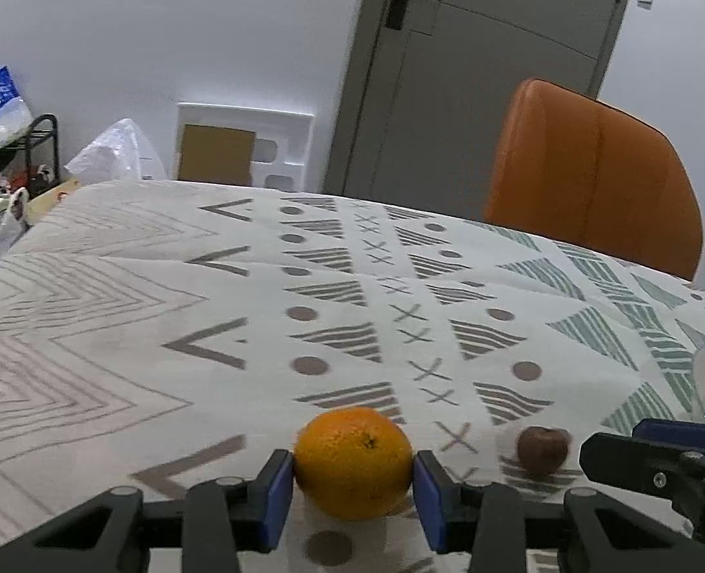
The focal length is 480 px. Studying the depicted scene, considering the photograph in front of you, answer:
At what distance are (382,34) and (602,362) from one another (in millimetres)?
1424

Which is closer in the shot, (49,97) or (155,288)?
(155,288)

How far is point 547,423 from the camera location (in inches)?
9.15

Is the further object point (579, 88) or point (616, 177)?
point (579, 88)

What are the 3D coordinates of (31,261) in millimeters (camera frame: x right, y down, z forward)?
(-213, -24, 269)

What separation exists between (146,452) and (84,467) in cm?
2.7

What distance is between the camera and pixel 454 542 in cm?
9.5

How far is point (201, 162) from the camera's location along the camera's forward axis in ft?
5.027

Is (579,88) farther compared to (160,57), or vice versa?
(579,88)

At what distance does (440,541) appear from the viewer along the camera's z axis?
0.319ft

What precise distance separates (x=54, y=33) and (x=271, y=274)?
1641 mm

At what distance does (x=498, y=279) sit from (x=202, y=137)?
4.542 ft

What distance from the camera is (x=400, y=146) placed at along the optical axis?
63.84 inches

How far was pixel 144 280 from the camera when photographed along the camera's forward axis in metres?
0.274

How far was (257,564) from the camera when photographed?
0.476 ft

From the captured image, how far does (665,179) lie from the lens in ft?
2.361

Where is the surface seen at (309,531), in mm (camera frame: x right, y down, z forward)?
(-16, 90, 161)
